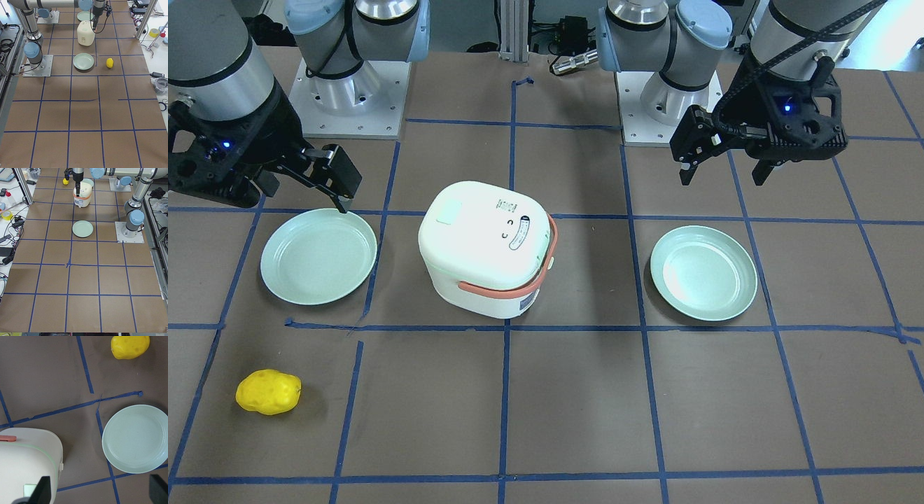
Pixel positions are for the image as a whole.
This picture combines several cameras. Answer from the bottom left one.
Input: left shift needed to align gripper with the cooker @ (x=12, y=465)?
[a] No
[b] Yes
Output: b
